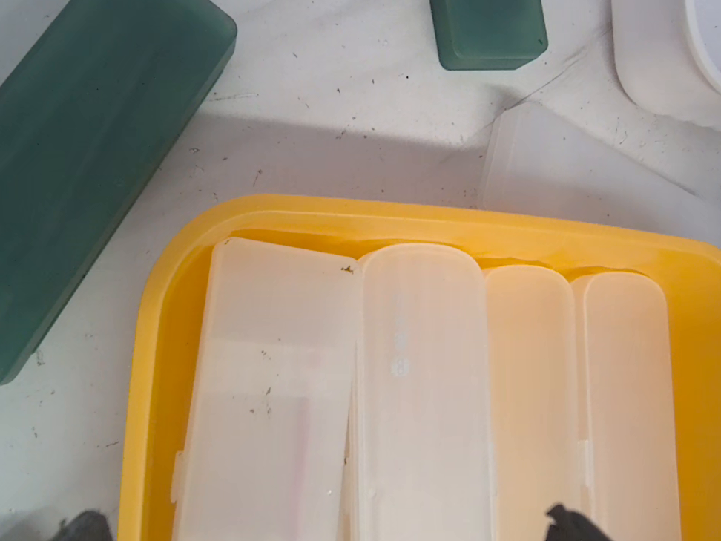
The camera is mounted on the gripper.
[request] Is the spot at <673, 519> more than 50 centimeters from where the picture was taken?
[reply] no
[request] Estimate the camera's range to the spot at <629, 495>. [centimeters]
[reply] 31.6
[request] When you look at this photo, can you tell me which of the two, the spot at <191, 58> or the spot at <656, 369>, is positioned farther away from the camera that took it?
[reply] spot at <656, 369>
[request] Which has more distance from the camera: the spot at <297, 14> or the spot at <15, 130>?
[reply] spot at <297, 14>
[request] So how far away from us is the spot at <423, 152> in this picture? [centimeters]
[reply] 31.7
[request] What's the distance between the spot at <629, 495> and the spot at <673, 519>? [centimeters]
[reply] 3.7
